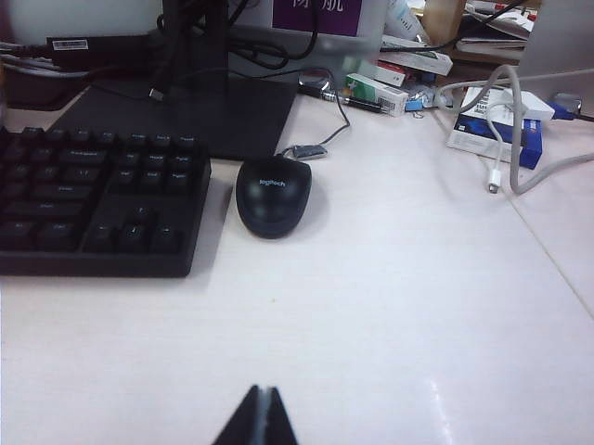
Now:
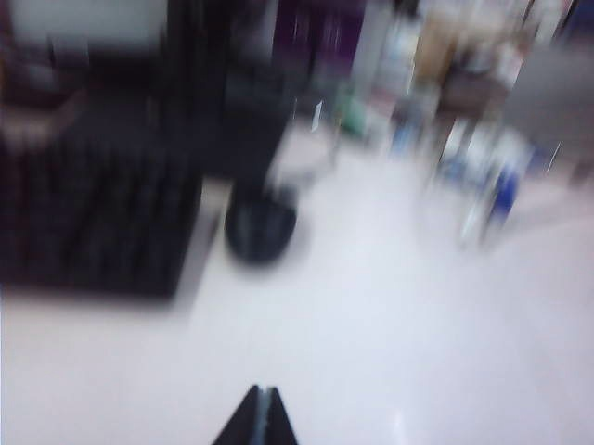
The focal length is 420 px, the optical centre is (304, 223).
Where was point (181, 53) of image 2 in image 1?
[178, 36]
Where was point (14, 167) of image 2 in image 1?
[20, 161]
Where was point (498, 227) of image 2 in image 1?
[529, 175]
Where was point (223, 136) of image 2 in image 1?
[229, 117]
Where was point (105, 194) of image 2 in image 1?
[112, 178]
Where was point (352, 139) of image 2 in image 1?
[363, 106]
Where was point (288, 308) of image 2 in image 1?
[309, 274]
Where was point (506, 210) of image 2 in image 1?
[535, 157]
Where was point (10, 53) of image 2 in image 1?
[14, 61]
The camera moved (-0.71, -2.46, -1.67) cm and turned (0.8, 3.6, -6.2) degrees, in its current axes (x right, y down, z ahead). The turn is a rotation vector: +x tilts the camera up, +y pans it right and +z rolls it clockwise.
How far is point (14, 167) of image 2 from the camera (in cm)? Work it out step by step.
In image 1: (20, 161)
Lens distortion: small
Corrected for the turn = (20, 161) rotated by (-0.8, -3.6, 6.2) degrees = (-11, 131)
Shift in y = 131 − 167 = -36 px
Pixels from centre = 131 − 223 = -92 px
Depth = (focal length × move down − pixels from centre × move ahead) / shift = (420 × (-2.46) − (-92) × (-1.67)) / (-36) = (-1033.2 − 153.64) / (-36) = -1186.84 / (-36) = 33.0 cm
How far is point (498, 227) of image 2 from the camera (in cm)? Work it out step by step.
In image 1: (529, 175)
Lens distortion: small
Corrected for the turn = (529, 175) rotated by (-0.8, -3.6, 6.2) degrees = (499, 205)
Shift in y = 205 − 227 = -22 px
Pixels from centre = 205 − 223 = -18 px
Depth = (focal length × move down − pixels from centre × move ahead) / shift = (420 × (-2.46) − (-18) × (-1.67)) / (-22) = (-1033.2 − 30.06) / (-22) = -1063.26 / (-22) = 48.3 cm
